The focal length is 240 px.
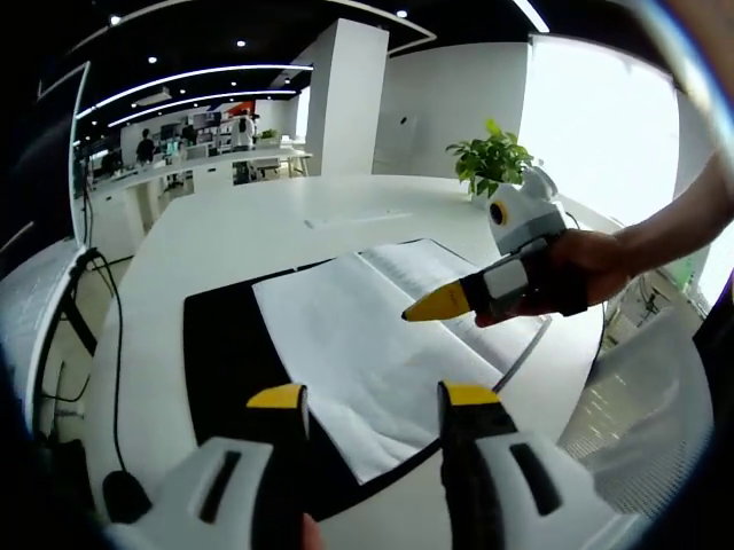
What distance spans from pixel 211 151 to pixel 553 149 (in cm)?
474.9

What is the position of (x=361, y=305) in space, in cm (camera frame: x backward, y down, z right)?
(-30.8, 3.9, -1.3)

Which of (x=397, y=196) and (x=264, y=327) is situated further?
(x=397, y=196)

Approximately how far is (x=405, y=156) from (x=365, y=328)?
3.473 meters

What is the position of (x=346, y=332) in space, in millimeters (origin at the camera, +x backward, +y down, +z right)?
(-269, 66, -28)

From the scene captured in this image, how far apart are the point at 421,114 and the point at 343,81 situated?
1192 millimetres

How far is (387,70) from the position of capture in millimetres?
2946

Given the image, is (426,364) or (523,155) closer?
(426,364)

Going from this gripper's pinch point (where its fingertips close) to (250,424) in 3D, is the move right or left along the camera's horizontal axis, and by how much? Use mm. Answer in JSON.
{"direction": "left", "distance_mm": 46}

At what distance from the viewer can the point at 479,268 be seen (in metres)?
0.434

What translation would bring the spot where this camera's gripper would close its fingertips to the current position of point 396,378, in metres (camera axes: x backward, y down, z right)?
(-0.105, 0.043, 0.020)

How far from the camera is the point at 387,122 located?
3.254m

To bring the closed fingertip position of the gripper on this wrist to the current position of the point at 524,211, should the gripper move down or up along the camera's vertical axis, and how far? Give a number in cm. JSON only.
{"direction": "up", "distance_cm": 11.4}

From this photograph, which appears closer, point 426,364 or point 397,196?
point 426,364

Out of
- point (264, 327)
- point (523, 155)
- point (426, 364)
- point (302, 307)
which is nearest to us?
point (426, 364)

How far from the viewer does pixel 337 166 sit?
108.98 inches

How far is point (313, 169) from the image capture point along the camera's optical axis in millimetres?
2794

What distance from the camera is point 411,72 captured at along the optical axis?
103.85 inches

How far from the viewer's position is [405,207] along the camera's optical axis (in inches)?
28.25

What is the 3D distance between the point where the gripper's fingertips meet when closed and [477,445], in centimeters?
6.6

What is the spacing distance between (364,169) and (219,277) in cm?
303.0

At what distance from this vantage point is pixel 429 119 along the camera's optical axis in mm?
2701

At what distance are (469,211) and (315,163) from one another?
2.466 m

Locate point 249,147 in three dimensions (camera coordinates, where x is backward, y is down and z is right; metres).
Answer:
(-3.503, -2.289, -2.197)

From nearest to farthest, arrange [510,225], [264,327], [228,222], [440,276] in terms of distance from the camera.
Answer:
[510,225], [264,327], [440,276], [228,222]

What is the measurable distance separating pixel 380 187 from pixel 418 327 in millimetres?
780

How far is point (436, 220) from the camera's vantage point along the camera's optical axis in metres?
0.652
